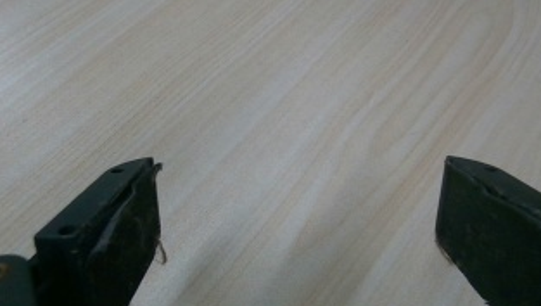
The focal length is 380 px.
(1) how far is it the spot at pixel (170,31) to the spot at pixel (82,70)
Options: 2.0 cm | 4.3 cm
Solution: 4.3 cm
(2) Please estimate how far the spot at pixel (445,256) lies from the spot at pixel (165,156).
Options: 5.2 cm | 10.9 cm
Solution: 10.9 cm
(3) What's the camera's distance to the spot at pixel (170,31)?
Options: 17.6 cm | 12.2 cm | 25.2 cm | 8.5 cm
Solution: 17.6 cm
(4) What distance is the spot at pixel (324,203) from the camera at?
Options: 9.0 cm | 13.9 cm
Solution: 13.9 cm
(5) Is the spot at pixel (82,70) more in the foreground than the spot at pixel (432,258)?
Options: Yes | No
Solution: No
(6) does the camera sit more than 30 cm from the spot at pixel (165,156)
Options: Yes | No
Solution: No
